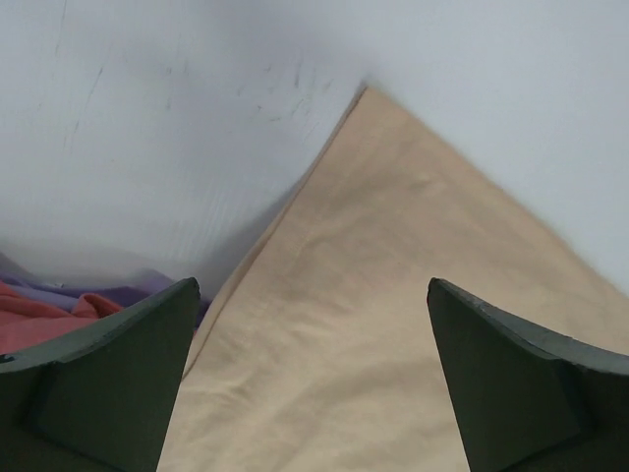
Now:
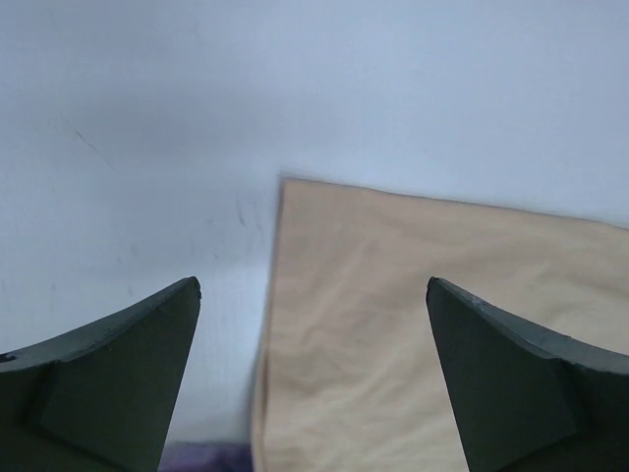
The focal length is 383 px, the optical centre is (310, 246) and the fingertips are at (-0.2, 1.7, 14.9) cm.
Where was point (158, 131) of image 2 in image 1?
out of view
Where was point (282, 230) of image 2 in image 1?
[341, 132]
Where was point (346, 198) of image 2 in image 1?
[412, 131]
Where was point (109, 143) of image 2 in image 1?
out of view
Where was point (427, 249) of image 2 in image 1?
[465, 217]
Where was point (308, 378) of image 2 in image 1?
[293, 281]
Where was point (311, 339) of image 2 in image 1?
[316, 248]
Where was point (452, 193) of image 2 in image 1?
[502, 179]
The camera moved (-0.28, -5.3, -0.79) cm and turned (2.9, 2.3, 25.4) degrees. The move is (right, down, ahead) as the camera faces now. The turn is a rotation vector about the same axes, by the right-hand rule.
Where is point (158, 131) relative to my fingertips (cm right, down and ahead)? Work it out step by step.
Same point in image 1: out of view, so can't triangulate
Depth by eye ~ 23.2 cm
Right of the camera = (x - centre x) * depth / focal length = (158 - 310) * 23.2 / 383 = -9.2 cm
Down from the camera = (y - centre y) * depth / focal length = (131 - 246) * 23.2 / 383 = -7.0 cm
Offset = (right, down, depth) - fingertips = (-9.2, -7.0, 23.2) - (-0.2, 1.7, 14.9) = (-9.0, -8.7, 8.3) cm
If I closed now, would that point be between the fingertips? no
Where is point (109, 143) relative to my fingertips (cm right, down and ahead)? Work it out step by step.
Same point in image 1: out of view, so can't triangulate
Depth by eye ~ 22.9 cm
Right of the camera = (x - centre x) * depth / focal length = (109 - 310) * 22.9 / 383 = -12.0 cm
Down from the camera = (y - centre y) * depth / focal length = (143 - 246) * 22.9 / 383 = -6.2 cm
Offset = (right, down, depth) - fingertips = (-12.0, -6.2, 22.9) - (-0.2, 1.7, 14.9) = (-11.8, -7.9, 8.0) cm
If I closed now, would that point be between the fingertips? no
